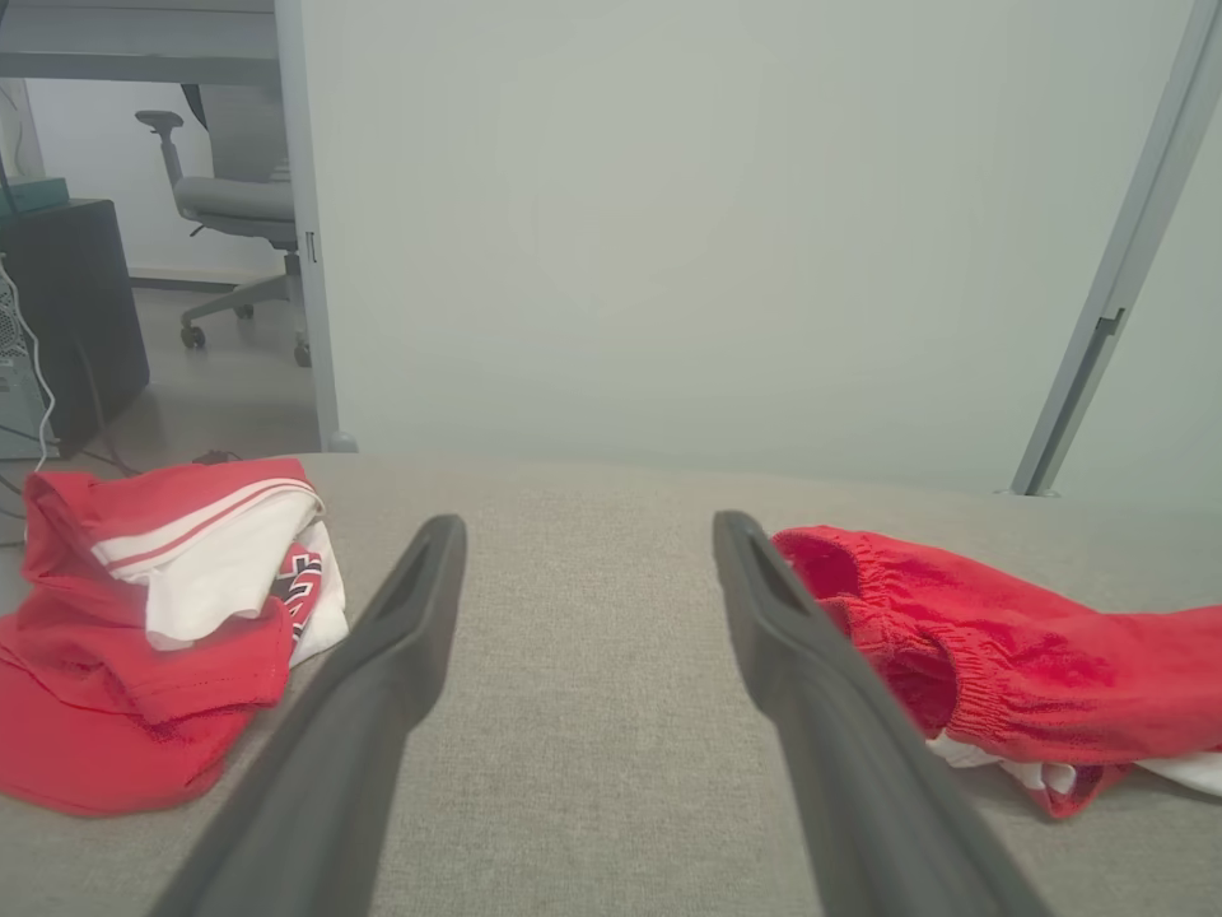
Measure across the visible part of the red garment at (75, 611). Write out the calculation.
Actual span ≈ 14.6 cm
Endpoints: (69, 473), (85, 814)
Span in the image = √((85 − 69)² + (814 − 473)²) = 341 px
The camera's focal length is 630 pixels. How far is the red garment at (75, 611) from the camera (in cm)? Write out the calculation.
Distance = focal length × actual span ÷ span in the image = 630 × 14.6 ÷ 341 = 27.0 cm
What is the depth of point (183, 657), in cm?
26.9
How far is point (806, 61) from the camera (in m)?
0.670
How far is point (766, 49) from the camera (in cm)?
66.6
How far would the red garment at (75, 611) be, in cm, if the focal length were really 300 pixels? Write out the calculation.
Distance = focal length × actual span ÷ span in the image = 300 × 14.6 ÷ 341 = 12.8 cm
